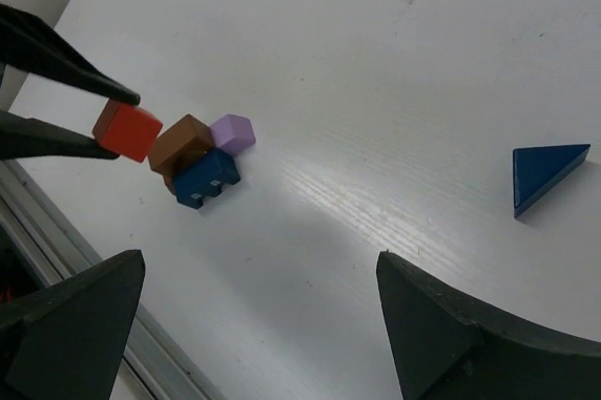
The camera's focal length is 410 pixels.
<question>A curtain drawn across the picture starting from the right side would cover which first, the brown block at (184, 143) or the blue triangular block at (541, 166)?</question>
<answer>the blue triangular block</answer>
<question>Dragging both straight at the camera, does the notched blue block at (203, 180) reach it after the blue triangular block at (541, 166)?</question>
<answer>yes</answer>
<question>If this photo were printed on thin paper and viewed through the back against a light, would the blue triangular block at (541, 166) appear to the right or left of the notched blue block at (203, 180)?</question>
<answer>left</answer>
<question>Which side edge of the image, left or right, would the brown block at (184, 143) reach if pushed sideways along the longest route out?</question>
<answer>right</answer>
